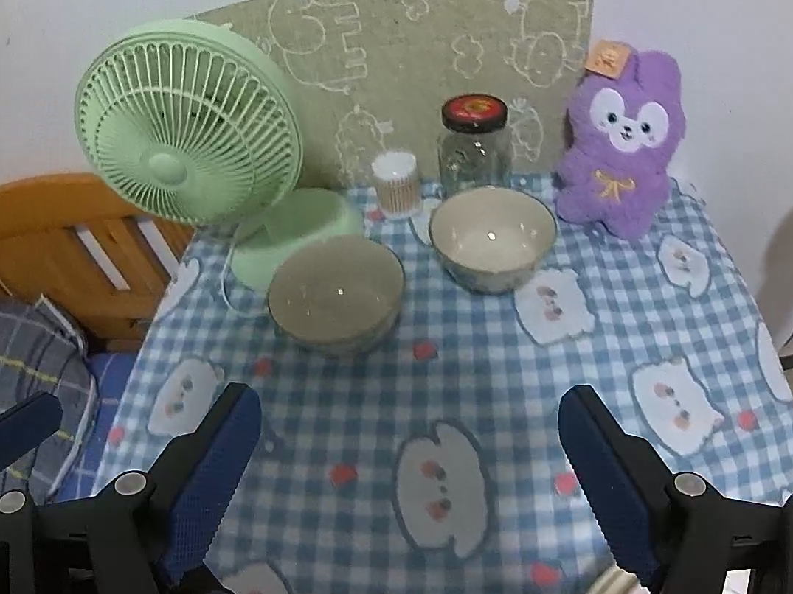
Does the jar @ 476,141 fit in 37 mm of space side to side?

no

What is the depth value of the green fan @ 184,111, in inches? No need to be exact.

roughly 11 in

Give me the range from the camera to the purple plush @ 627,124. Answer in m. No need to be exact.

roughly 0.43 m

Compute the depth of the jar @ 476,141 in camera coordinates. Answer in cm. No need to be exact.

roughly 46 cm

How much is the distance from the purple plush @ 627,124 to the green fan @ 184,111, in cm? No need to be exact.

roughly 42 cm

